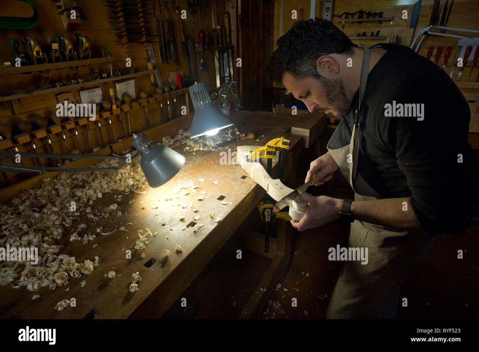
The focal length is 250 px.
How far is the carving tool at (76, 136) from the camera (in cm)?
195.9
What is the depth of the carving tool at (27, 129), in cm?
163.8
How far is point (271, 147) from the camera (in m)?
1.94
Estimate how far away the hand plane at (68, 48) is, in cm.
171.2
